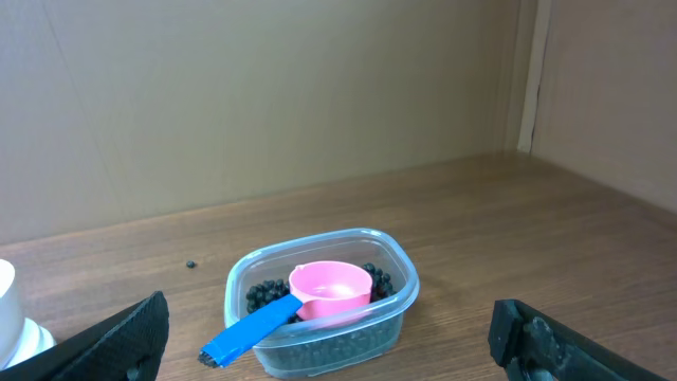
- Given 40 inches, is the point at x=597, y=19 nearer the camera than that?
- Yep.
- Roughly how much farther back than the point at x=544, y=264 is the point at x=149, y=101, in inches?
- 5.8 inches.
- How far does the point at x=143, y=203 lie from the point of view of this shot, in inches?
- 23.4 inches.
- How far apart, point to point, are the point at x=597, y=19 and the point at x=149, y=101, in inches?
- 28.0 inches.
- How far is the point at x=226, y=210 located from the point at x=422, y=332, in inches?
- 15.7 inches.
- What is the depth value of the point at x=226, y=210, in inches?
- 23.5 inches.
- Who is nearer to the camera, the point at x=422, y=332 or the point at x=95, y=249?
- The point at x=422, y=332.
